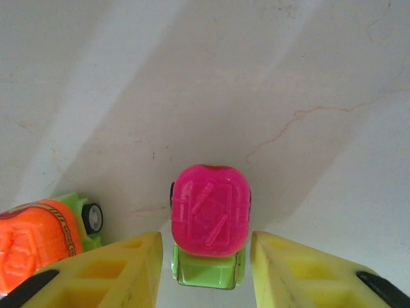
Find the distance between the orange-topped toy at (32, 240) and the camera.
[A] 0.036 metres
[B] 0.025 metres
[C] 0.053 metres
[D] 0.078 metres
D

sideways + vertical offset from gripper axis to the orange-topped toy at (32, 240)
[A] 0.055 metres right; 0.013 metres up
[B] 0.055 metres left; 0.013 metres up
B

